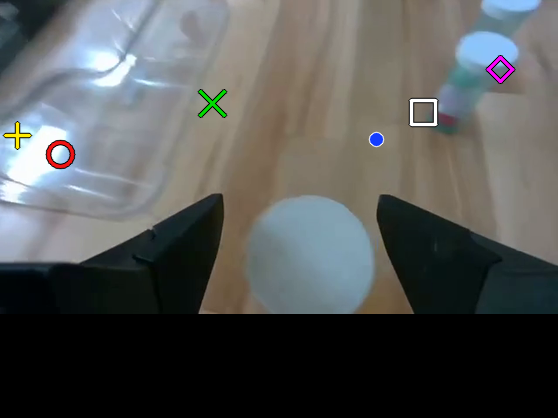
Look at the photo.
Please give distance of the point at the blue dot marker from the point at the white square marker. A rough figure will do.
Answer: Approximately 4 cm
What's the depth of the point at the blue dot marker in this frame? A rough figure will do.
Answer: Approximately 20 cm
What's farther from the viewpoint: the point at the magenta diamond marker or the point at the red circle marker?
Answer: The point at the red circle marker
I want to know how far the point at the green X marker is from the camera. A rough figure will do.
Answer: Approximately 23 cm
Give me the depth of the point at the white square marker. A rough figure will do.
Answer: Approximately 21 cm
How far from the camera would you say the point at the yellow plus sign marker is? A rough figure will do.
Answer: Approximately 23 cm
